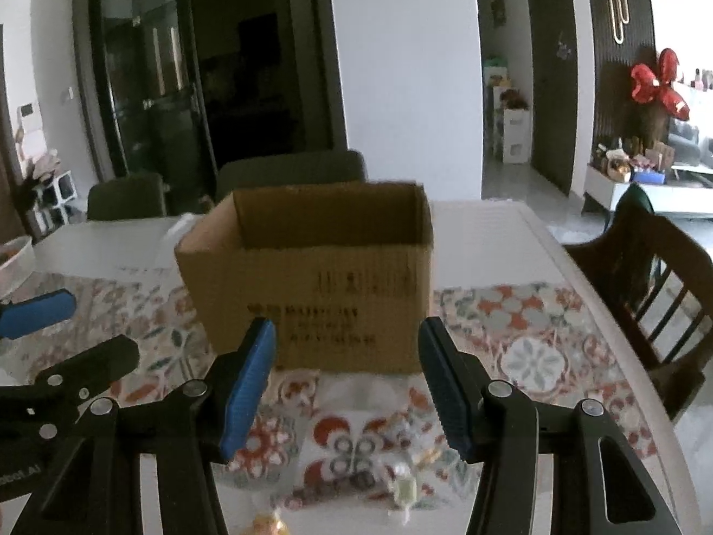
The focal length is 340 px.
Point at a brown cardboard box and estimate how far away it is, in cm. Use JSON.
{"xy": [334, 262], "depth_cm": 25.8}
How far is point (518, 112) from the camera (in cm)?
298.5
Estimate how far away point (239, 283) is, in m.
0.284
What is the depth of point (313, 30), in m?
1.309
